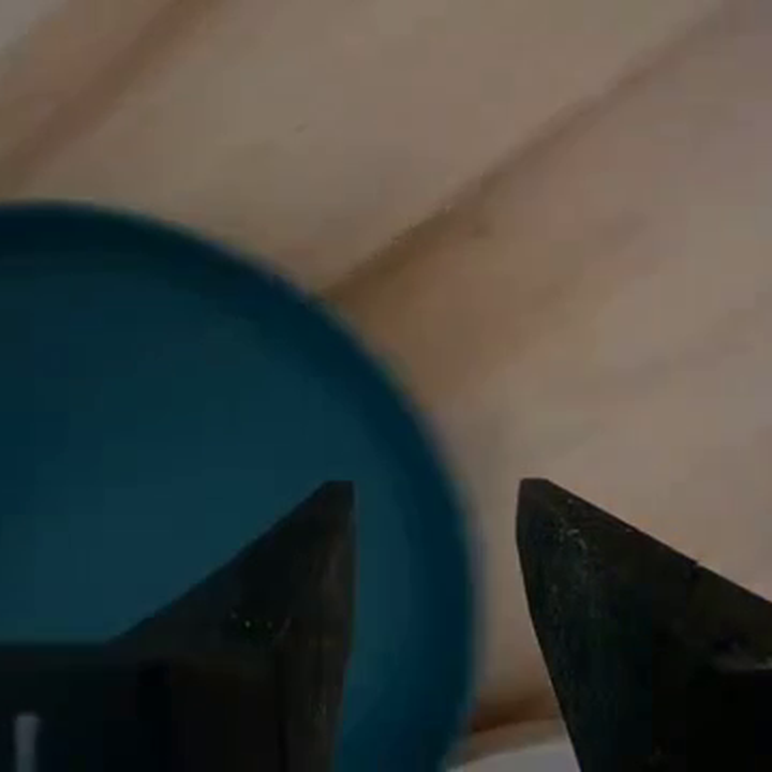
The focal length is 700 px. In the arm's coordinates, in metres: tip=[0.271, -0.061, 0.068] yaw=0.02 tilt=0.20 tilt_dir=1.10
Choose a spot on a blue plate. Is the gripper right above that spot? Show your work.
Blue plate: pixel (37, 399)
Where the gripper would land: (395, 420)
Offset right in the image: about -0.092 m
Offset up in the image: about 0.006 m
Image right, in the arm's axes = (cos(yaw), sin(yaw)) = (cos(0.02), sin(0.02)) = (1.000, 0.020)
Image up, in the arm's axes = (-sin(yaw), cos(yaw)) = (-0.020, 1.000)
Move = offset right * image right + offset up * image up = -0.092 * (1.000, 0.020) + 0.006 * (-0.020, 1.000) = (-0.092, 0.004) m
Target = tip + move = (0.271, -0.061) + (-0.092, 0.004) = (0.179, -0.057) m
Distance to move = sqrt((-0.092)^2 + 0.004^2) = 0.092 m
Lined up (within 0.02 m)? 0.092 >= 0.02, so no
